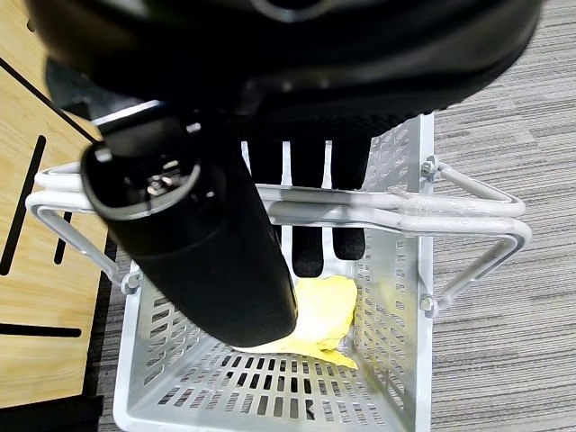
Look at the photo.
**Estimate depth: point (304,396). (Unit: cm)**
27.7 cm

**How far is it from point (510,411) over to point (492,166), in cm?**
53.8 cm

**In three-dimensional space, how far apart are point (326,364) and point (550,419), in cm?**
47.4 cm

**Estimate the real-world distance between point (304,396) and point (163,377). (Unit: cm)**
14.8 cm

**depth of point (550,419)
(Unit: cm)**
47.0 cm

